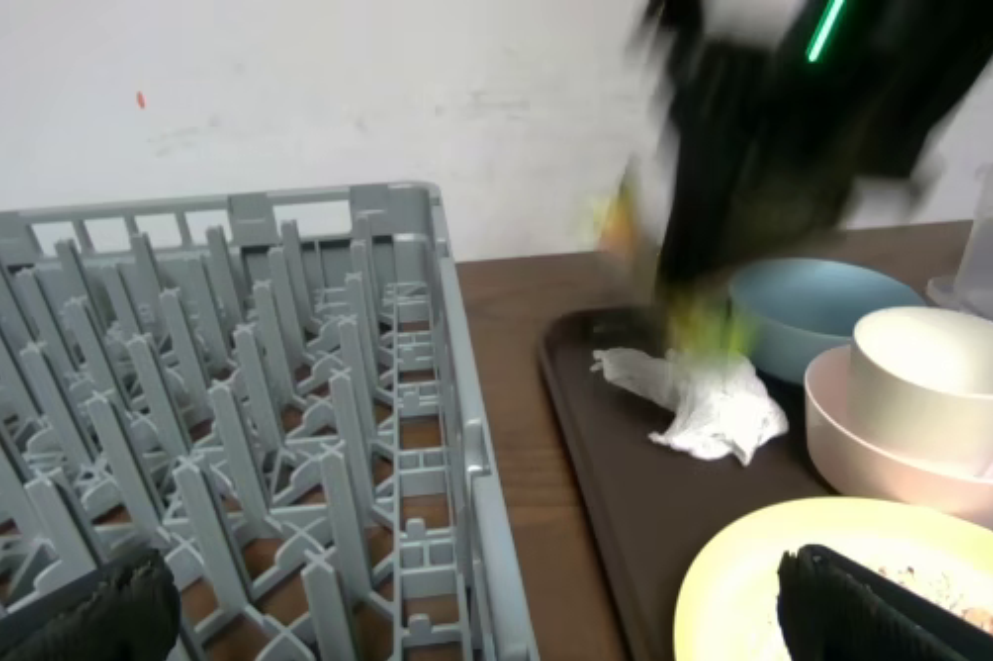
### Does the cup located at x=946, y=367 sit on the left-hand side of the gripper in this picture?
no

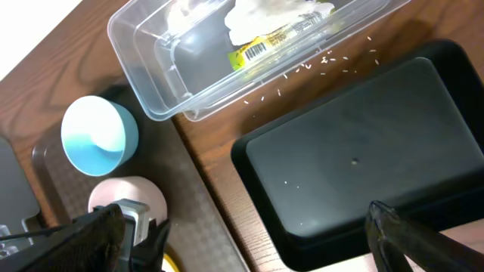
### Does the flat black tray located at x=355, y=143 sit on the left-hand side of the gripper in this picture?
no

